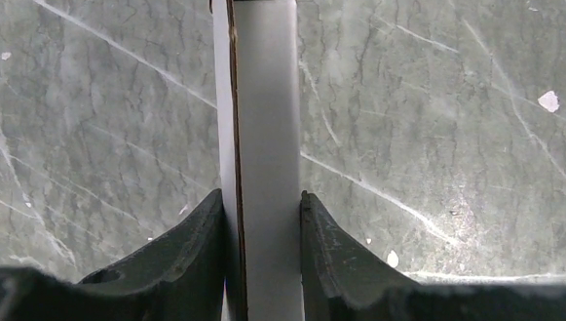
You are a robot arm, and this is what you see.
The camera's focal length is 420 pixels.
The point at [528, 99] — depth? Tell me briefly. In camera coordinates, the point at [528, 99] has a depth of 7.8 inches.
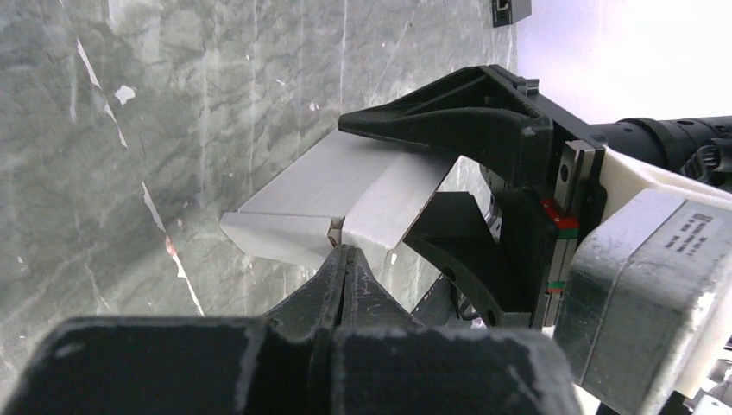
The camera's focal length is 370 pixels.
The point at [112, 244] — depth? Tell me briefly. In camera coordinates, the point at [112, 244] has a depth of 6.2 inches.
